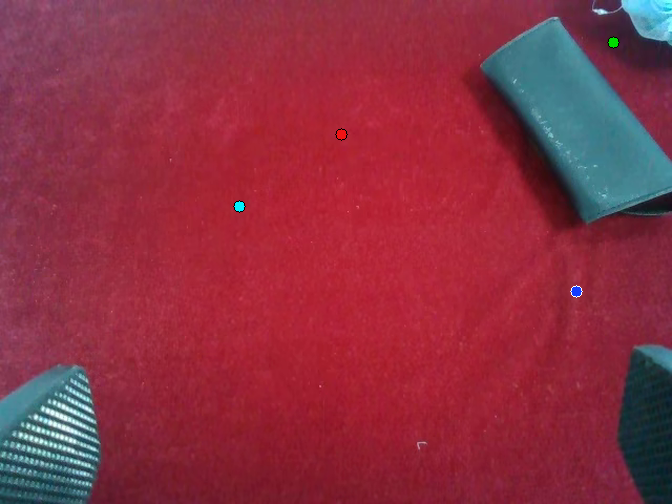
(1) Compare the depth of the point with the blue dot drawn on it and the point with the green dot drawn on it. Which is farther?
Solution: the point with the green dot drawn on it
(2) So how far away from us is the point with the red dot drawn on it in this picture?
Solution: 19.1 inches
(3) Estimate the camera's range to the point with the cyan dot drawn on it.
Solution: 17.6 inches
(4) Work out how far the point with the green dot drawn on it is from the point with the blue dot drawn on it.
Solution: 9.9 inches
